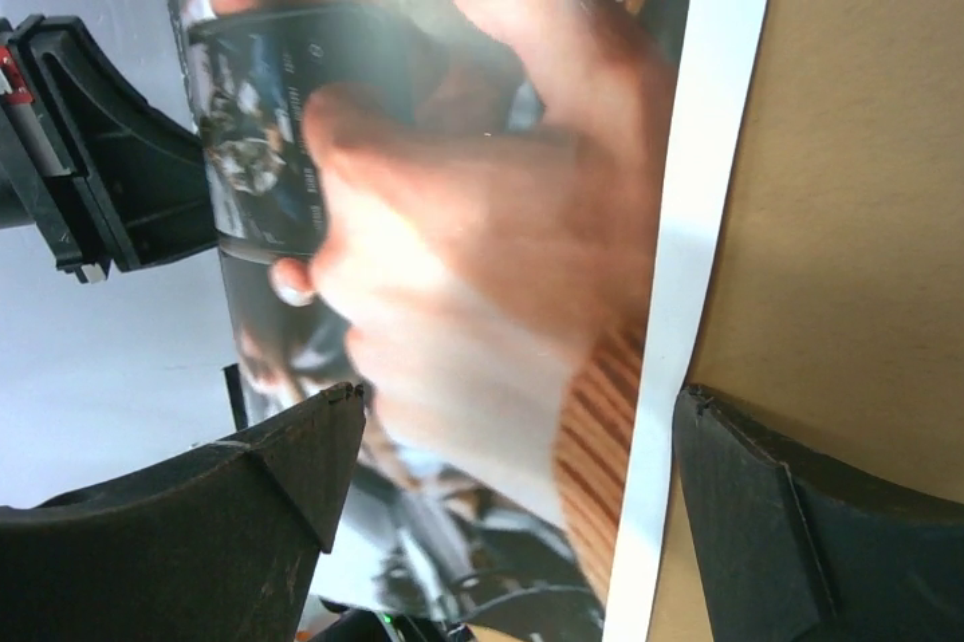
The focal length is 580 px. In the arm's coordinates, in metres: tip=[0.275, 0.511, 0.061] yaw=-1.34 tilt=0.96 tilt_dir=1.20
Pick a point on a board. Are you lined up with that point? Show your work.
Board: at (913, 201)
Where the gripper would land if lowered vertically: (582, 367)
Offset right in the picture ≈ 0.071 m
Offset up in the picture ≈ 0.055 m
Picture right, in the arm's axes = (cos(yaw), sin(yaw)) = (cos(-1.34), sin(-1.34)) = (0.229, -0.973)
Picture up, in the arm's axes = (-sin(yaw), cos(yaw)) = (0.973, 0.229)
Move = offset right * picture right + offset up * picture up = 0.071 * (0.229, -0.973) + 0.055 * (0.973, 0.229) = (0.070, -0.056) m
Goal = tip + move = (0.275, 0.511) + (0.070, -0.056) = (0.345, 0.455) m
Distance to move = sqrt(0.070^2 + (-0.056)^2) = 0.090 m
Lined up (within 0.02 m)? 0.090 >= 0.02, so no
